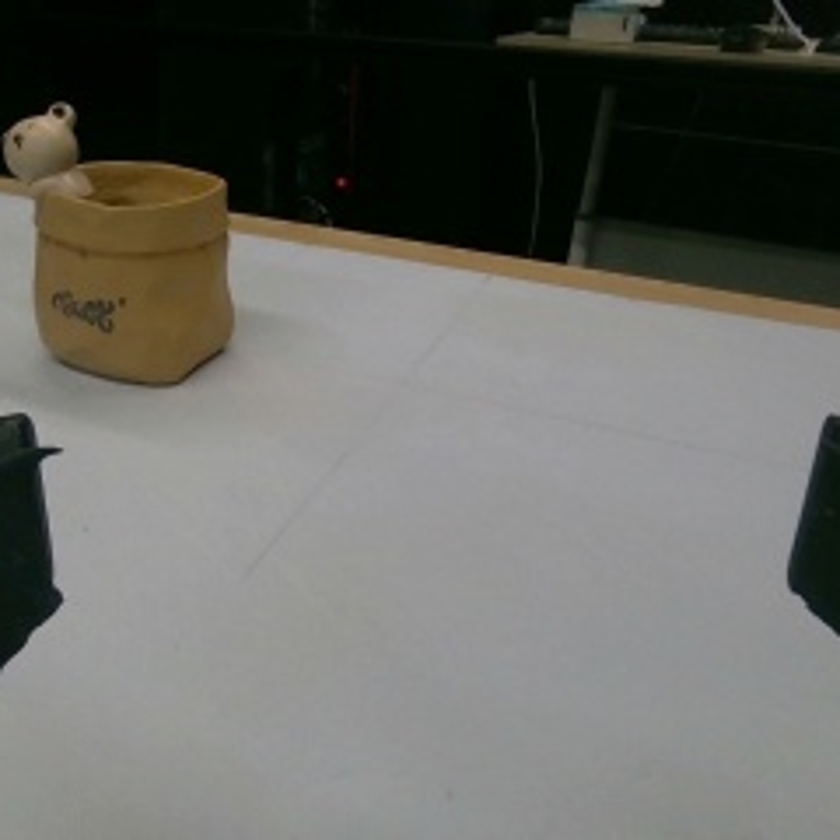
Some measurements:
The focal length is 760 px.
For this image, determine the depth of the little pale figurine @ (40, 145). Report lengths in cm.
28.8 centimeters

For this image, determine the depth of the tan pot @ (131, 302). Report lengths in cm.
30.1 centimeters

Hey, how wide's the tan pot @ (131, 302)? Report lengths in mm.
77 millimeters

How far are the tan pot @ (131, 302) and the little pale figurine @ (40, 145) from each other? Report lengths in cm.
6.7 centimeters

